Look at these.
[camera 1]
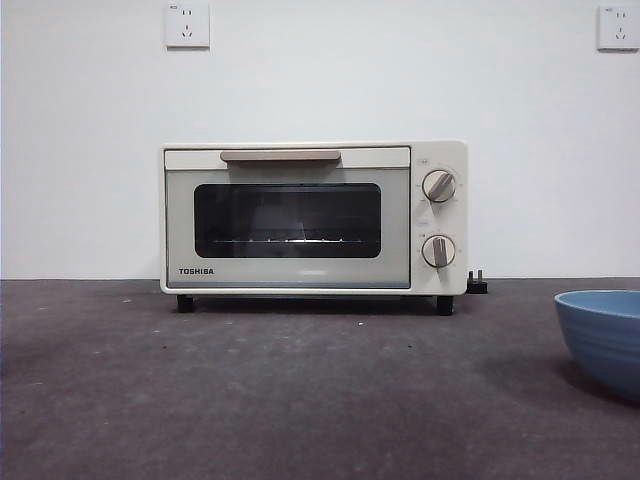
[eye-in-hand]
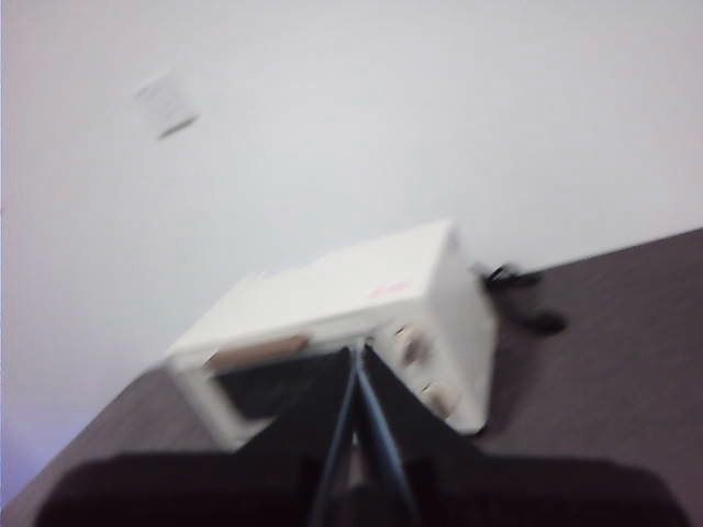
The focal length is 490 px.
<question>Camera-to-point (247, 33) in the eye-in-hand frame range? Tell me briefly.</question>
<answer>831 millimeters.</answer>
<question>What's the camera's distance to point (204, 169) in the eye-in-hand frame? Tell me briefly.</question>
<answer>946 millimeters from the camera.</answer>
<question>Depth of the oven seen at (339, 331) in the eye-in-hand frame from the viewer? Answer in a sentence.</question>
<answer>The depth is 528 millimeters.</answer>
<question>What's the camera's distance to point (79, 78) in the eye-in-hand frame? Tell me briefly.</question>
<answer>Close to 930 millimeters.</answer>
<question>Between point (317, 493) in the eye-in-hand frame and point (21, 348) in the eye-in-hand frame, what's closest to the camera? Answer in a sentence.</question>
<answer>The nearer one is point (317, 493) in the eye-in-hand frame.</answer>
